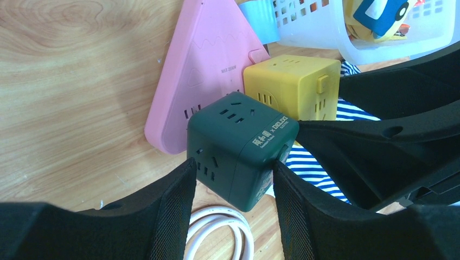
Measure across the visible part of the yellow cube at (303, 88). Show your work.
Physical span: about 7.9 cm
Edges: (244, 83), (338, 91)
Span in the image = sqrt((338 - 244)^2 + (91 - 83)^2) = 94 px
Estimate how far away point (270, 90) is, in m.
0.185
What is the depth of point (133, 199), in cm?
8.2
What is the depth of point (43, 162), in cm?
15.8
